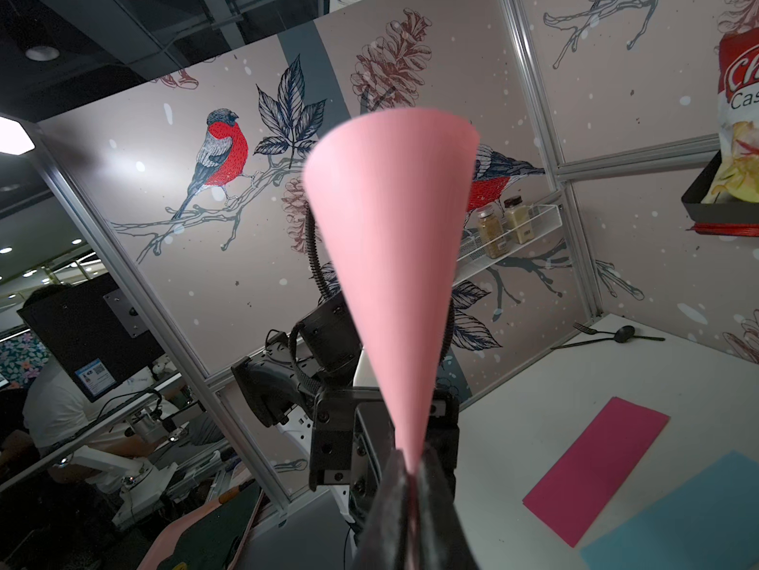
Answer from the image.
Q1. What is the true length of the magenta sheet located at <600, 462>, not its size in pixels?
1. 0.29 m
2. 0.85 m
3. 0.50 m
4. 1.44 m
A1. 1

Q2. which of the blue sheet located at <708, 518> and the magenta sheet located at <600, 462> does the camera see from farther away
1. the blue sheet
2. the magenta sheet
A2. 2

